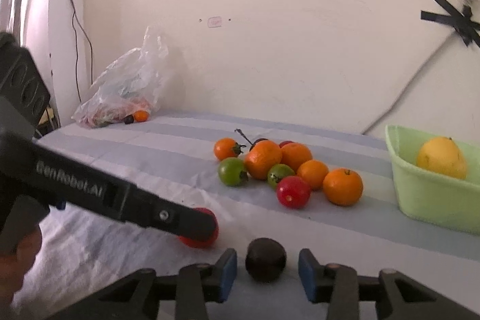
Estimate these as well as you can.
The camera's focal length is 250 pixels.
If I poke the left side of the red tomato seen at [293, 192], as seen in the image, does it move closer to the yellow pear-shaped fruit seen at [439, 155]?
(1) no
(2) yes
2
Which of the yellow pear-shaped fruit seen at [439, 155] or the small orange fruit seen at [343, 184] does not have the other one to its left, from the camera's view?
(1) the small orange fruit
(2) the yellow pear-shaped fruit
1
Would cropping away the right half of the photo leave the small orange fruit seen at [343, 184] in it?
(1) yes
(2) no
2
